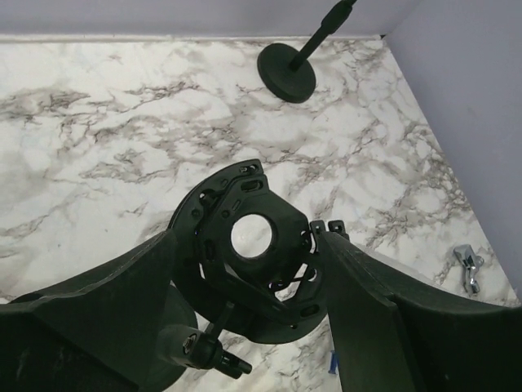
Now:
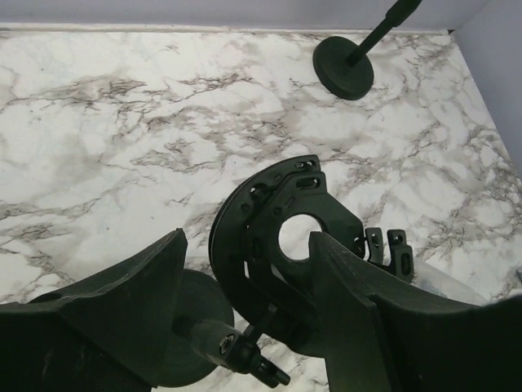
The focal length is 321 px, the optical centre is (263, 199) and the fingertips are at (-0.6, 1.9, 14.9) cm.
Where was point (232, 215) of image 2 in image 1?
[184, 222]
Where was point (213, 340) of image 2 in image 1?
[176, 343]
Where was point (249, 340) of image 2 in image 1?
[210, 337]
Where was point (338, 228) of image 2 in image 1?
[286, 224]
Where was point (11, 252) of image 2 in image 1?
out of view
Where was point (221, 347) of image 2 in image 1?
[184, 347]
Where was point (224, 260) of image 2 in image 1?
[180, 264]
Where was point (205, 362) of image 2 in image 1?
[171, 368]
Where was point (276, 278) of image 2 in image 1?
[231, 276]
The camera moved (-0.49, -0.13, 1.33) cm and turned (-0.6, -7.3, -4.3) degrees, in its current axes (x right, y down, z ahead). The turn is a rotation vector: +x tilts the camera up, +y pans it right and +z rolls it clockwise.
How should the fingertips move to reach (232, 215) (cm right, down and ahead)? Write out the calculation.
In image 1: (184, 222)
Lens distortion: small
With the camera's turn undone = (184, 222) rotated by (0.6, 7.3, 4.3) degrees = (225, 214)
Shift in x = 225 − 232 = -7 px, too small to triangulate
Depth by eye ≈ 15.6 cm
Right of the camera = (x − centre x) × depth ÷ focal length = (232 − 263) × 15.6 ÷ 321 = -1.5 cm
Down from the camera = (y − centre y) × depth ÷ focal length = (215 − 199) × 15.6 ÷ 321 = 0.8 cm
Offset = (right, down, depth) − fingertips = (-1.5, 0.8, 15.6) − (-0.6, 1.9, 14.9) = (-0.9, -1.1, 0.7) cm
Between the fingers? maybe
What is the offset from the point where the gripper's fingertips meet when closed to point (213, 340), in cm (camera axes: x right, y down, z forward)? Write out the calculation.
In image 1: (176, 343)
Lens distortion: small, but the shift is too small to rely on once the turn is undone
Depth by eye ≈ 18.0 cm
Right of the camera = (x − centre x) × depth ÷ focal length = (213 − 263) × 18.0 ÷ 321 = -2.8 cm
Down from the camera = (y − centre y) × depth ÷ focal length = (340 − 199) × 18.0 ÷ 321 = 7.9 cm
Offset = (right, down, depth) − fingertips = (-2.8, 7.9, 18.0) − (-0.6, 1.9, 14.9) = (-2.2, 6.0, 3.1) cm
Between the fingers? no
